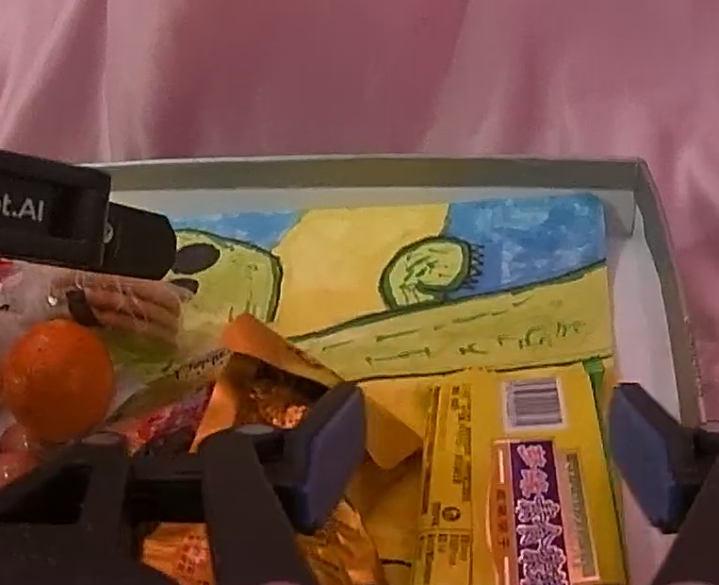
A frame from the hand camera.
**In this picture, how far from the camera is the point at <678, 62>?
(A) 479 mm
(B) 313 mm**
B

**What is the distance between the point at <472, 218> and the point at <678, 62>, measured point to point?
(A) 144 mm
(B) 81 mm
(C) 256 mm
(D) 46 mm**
A

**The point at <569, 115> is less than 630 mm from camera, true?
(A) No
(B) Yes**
B

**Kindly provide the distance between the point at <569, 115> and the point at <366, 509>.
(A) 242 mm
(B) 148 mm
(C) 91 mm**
A

